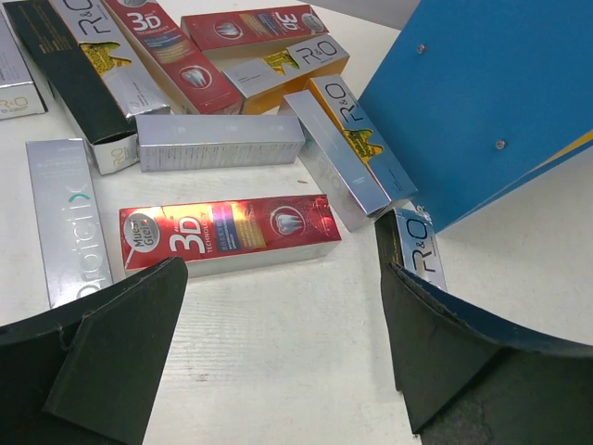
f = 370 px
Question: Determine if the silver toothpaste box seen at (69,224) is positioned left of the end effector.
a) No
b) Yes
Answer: b)

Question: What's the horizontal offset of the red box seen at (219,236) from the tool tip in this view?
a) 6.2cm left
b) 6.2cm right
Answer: a)

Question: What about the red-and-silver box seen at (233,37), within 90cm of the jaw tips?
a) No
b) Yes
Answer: b)

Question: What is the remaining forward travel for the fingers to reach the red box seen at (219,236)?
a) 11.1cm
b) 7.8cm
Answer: a)

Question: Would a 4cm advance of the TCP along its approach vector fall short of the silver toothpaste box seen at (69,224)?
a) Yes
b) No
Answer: a)

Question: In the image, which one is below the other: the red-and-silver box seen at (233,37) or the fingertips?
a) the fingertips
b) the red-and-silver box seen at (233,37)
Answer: a)

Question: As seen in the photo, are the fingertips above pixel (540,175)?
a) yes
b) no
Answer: b)

